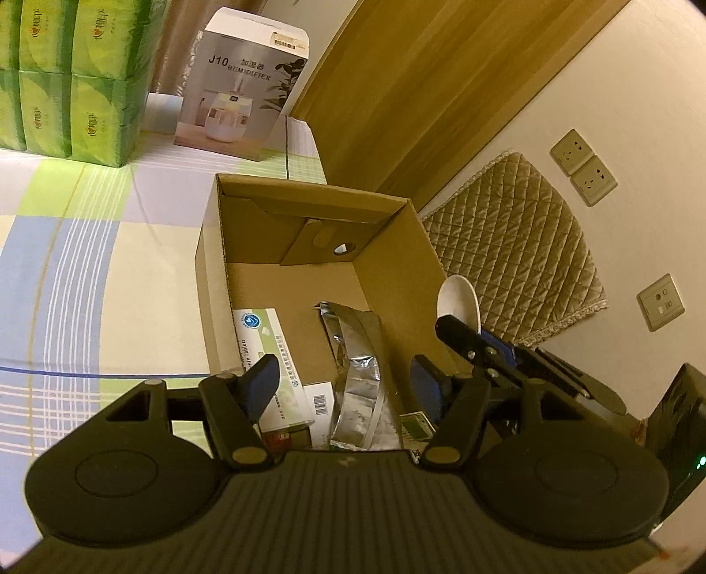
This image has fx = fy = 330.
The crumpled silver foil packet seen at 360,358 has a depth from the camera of 0.30 meters.
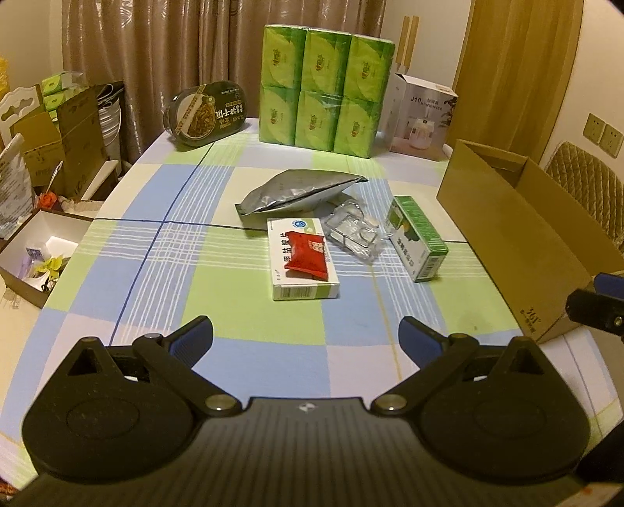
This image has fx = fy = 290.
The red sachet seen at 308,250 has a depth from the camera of 0.31 meters.
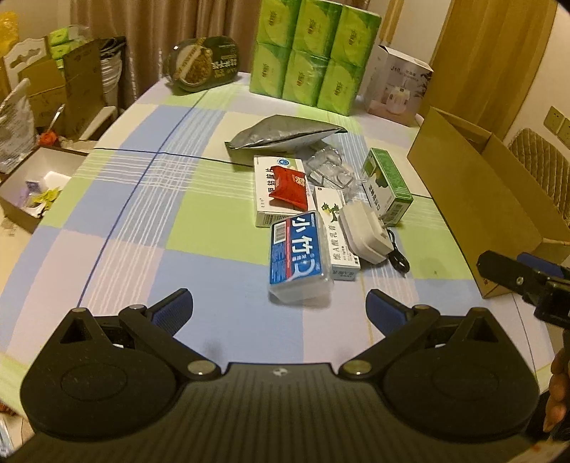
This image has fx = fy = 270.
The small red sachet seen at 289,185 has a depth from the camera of 0.30 meters.
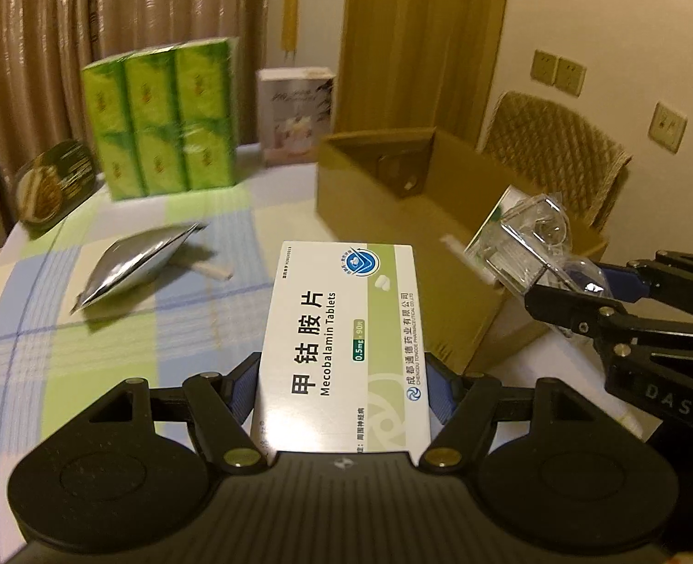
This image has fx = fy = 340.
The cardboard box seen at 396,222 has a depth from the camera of 0.32 meters.
